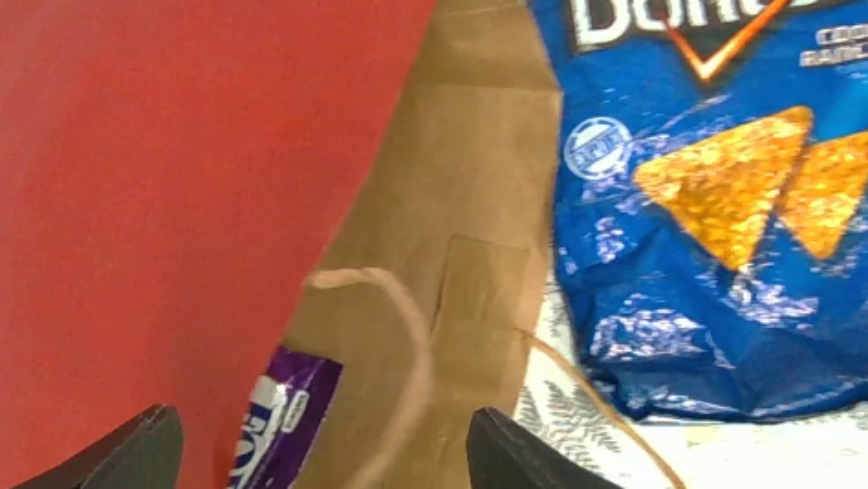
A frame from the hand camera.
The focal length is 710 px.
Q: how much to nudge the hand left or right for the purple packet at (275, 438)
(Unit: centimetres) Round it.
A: left: 3
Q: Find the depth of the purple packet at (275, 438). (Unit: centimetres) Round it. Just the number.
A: 37
